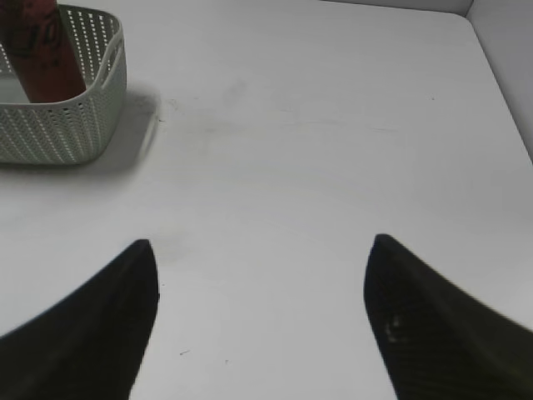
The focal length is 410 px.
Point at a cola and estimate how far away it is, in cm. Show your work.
Pixel: (46, 50)
Opposite edges: (9, 58), (68, 37)
Span in pixels = sqrt((68 - 9)^2 + (58 - 37)^2) = 63 px
Real span: about 4.9 cm
Distance = focal length * real span / span in pixels = 410 * 4.9 / 63 = 31.9 cm
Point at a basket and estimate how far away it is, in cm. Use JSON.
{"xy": [75, 125], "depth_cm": 33.2}
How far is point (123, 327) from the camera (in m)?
0.093
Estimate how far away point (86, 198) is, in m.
0.370
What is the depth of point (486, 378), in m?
0.064
